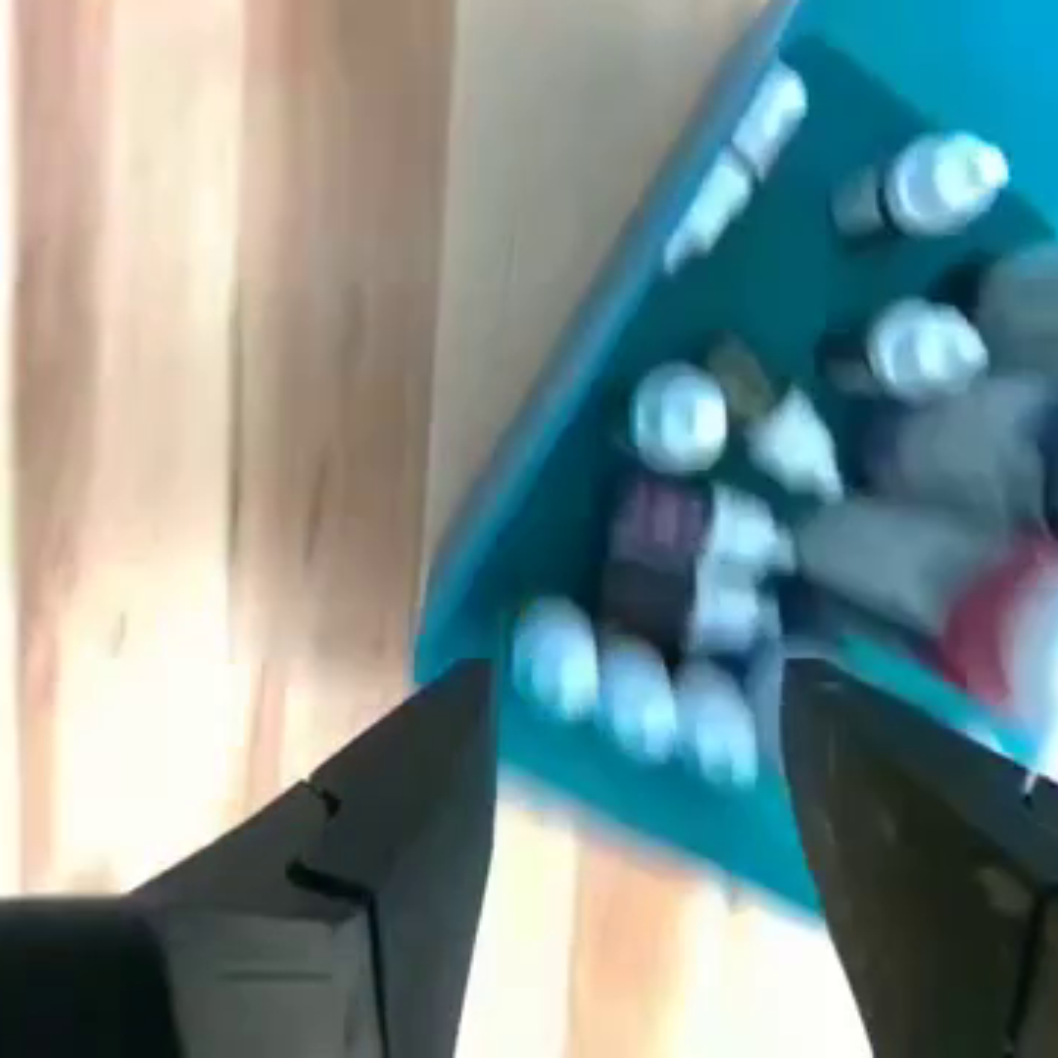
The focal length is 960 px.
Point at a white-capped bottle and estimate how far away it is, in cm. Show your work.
Position in the image: (927, 192)
Endpoints: (853, 236), (999, 147)
Apparent span = sqrt((999 - 853)^2 + (236 - 147)^2) = 171 px
Actual span: about 3.4 cm
Distance from the camera = focal length * actual span / apparent span = 960 * 3.4 / 171 = 19.1 cm
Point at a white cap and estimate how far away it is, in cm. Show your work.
Position in the image: (677, 409)
Endpoints: (678, 365), (678, 471)
Apparent span = 471 - 365 = 106 px
Actual span: about 2.0 cm
Distance from the camera = focal length * actual span / apparent span = 960 * 2.0 / 106 = 18.1 cm
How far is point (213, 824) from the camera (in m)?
0.211
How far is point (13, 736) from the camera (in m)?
0.198
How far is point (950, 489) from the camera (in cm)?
19.0
